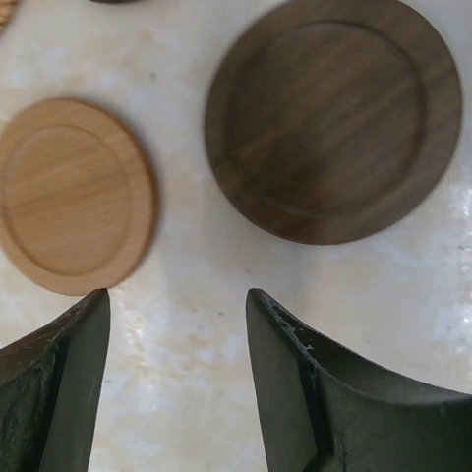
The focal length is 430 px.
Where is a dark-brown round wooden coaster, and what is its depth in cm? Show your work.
Location: (332, 118)
Endpoints: (205, 122), (460, 122)
Apparent span = 460 - 205 = 255 px
True span ~ 9.0 cm
Depth = focal length * true span / apparent span = 430 * 9.0 / 255 = 15.2 cm
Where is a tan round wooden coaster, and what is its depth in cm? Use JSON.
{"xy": [71, 197], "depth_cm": 19.5}
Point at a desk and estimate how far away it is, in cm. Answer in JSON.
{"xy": [195, 256], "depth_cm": 18.6}
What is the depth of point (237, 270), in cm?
18.1
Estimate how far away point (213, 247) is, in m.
0.182
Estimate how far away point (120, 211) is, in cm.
18.9
